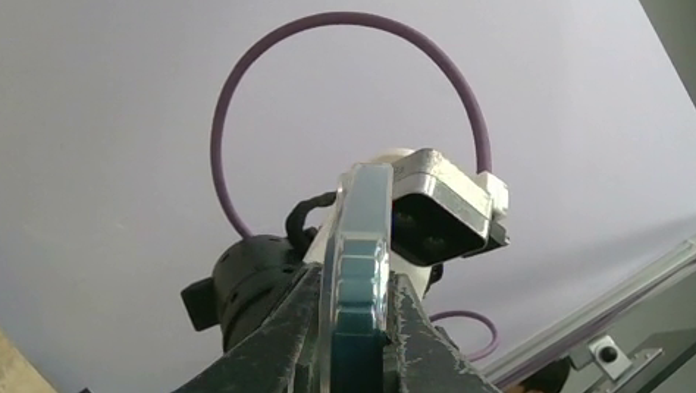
| real distance the point at (91, 50) to the point at (673, 182) | 31.0 inches. |
| spatial distance the point at (476, 69) to the point at (665, 301) | 89.0 inches. |
| the point at (204, 214) depth from viewpoint | 31.3 inches. |
| the point at (673, 182) range from camera | 34.6 inches. |
| farther from lens, the point at (665, 301) or the point at (179, 41) | The point at (665, 301). |
